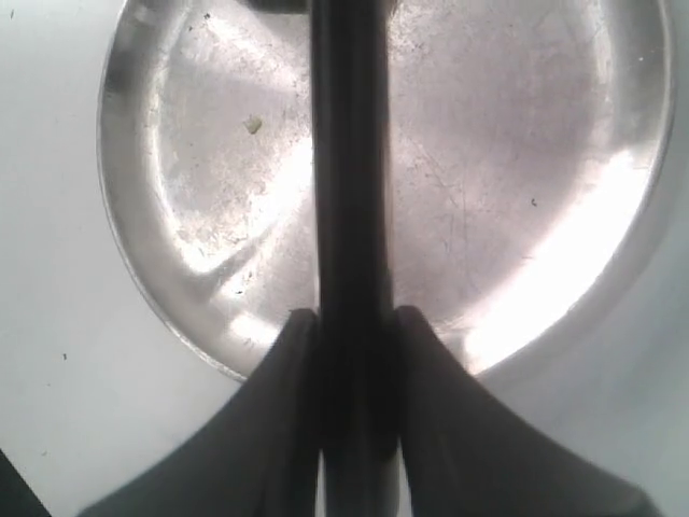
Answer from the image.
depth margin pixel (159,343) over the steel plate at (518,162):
0.061 m
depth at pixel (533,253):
0.215 m
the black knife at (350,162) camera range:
0.108 m
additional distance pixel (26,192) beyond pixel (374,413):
0.222 m
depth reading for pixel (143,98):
0.290 m
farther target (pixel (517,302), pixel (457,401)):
Pixel (517,302)
